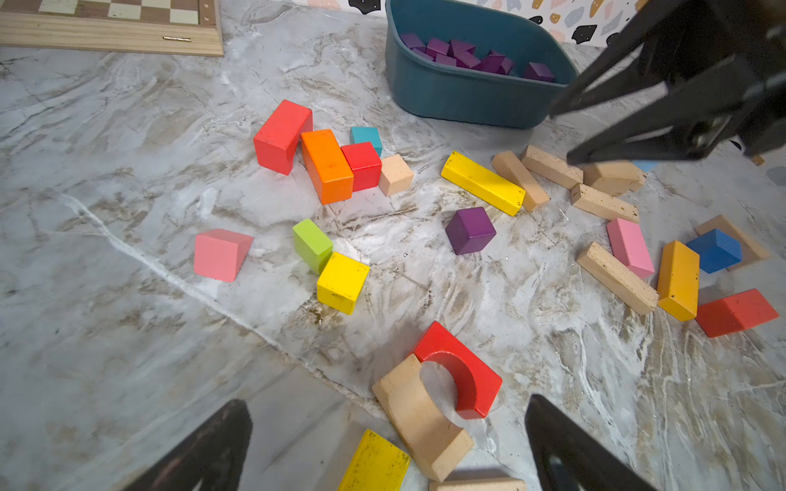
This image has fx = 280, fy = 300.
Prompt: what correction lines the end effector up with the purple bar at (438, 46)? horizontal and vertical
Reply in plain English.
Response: Lining the jaws up with the purple bar at (438, 46) requires a translation of 0.068 metres to the right and 0.156 metres up.

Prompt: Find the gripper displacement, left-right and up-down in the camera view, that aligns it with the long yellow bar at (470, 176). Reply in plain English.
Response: Getting the TCP in line with the long yellow bar at (470, 176) takes 0.087 metres to the right and 0.025 metres up.

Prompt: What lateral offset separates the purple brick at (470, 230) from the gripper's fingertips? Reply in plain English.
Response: The lateral move that lines the hand up with the purple brick at (470, 230) is 0.071 metres to the right.

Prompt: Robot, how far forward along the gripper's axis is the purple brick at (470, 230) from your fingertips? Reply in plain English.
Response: In the pointing direction, the distance still to close between the jaws and the purple brick at (470, 230) is 0.157 metres.

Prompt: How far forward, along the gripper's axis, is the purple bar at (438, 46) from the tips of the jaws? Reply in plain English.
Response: Projected onto the approach axis, the distance from the fingertips to the purple bar at (438, 46) comes to 0.397 metres.

